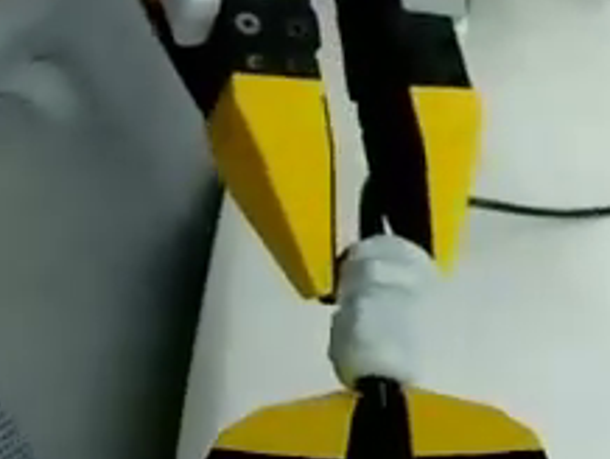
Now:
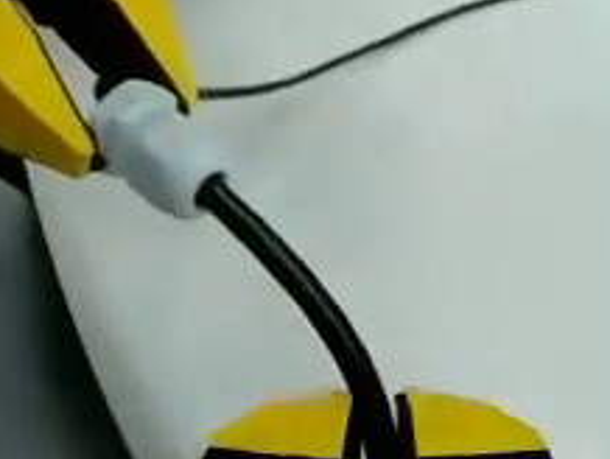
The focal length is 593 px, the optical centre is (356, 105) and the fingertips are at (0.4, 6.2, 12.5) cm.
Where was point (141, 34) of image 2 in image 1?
[429, 190]
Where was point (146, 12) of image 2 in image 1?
[445, 165]
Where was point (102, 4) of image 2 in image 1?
[409, 134]
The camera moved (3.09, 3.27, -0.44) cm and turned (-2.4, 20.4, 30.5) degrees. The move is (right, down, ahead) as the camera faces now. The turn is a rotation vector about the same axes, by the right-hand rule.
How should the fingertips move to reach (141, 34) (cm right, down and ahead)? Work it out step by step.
Match in image 1: (429, 190)
Lens distortion: small
Without the rotation = (429, 190) rotated by (2.4, -20.4, -30.5) degrees = (252, 173)
Shift in y = 173 − 34 = 139 px
Pixels from centre = 173 − 105 = 68 px
Depth = (focal length × move down − pixels from centre × move ahead) / shift = (593 × 3.27 − 68 × (-0.44)) / 139 = (1939.11 − (-29.92)) / 139 = 1969.03 / 139 = 14.2 cm
Right of the camera ≈ -5.4 cm
Down from the camera ≈ -1.8 cm
Offset = (right, down, depth) − fingertips = (-5.4, -1.8, 14.2) − (0.4, 6.2, 12.5) = (-5.8, -8.0, 1.7) cm
Between the fingers? no
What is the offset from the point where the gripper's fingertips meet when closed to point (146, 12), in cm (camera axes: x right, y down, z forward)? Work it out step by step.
Match in image 1: (445, 165)
Lens distortion: large, but it has little effect on this depth
Without the rotation = (445, 165) rotated by (2.4, -20.4, -30.5) degrees = (253, 143)
Shift in y = 143 − 12 = 131 px
Pixels from centre = 143 − 105 = 38 px
Depth = (focal length × move down − pixels from centre × move ahead) / shift = (593 × 3.27 − 38 × (-0.44)) / 131 = (1939.11 − (-16.72)) / 131 = 1955.83 / 131 = 14.9 cm
Right of the camera ≈ -5.6 cm
Down from the camera ≈ -2.5 cm
Offset = (right, down, depth) − fingertips = (-5.6, -2.5, 14.9) − (0.4, 6.2, 12.5) = (-6.0, -8.7, 2.4) cm
Between the fingers? no
